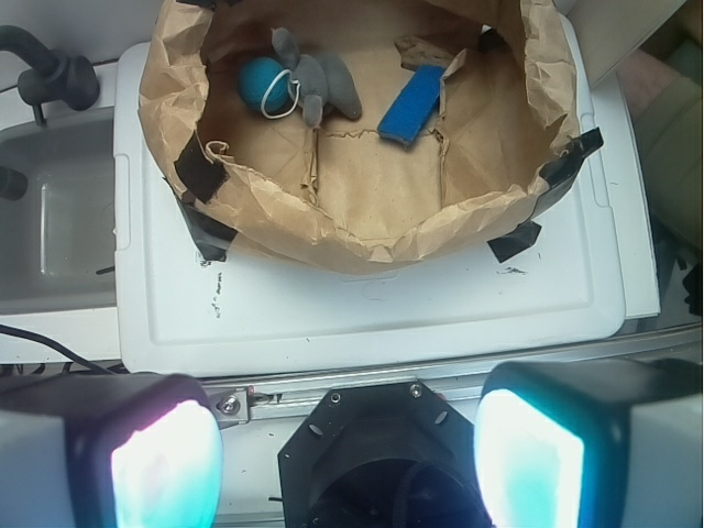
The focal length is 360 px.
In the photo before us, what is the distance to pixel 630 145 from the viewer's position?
294 mm

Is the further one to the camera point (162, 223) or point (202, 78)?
point (162, 223)

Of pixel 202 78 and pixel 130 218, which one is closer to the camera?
pixel 202 78

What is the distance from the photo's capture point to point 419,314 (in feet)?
0.95

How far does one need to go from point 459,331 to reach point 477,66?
0.722ft

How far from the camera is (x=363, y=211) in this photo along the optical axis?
0.29 m

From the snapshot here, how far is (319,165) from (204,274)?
130 mm

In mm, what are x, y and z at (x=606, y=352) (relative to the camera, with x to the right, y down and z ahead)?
(224, 68, 283)

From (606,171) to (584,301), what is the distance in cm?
11.5

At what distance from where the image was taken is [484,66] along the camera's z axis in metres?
0.29

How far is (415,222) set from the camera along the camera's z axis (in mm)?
293

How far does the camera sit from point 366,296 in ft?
0.95

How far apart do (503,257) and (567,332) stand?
0.264 feet

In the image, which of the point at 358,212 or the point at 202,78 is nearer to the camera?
the point at 202,78

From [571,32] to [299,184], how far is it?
28.1 centimetres

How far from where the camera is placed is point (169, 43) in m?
0.19

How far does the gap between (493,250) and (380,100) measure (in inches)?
6.12

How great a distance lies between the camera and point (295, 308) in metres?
0.29

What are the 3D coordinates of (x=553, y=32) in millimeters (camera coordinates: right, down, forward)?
(123, -133, 189)

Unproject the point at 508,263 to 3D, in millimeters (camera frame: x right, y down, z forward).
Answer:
(141, -5, 290)

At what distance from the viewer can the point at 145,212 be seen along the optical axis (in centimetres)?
30.0
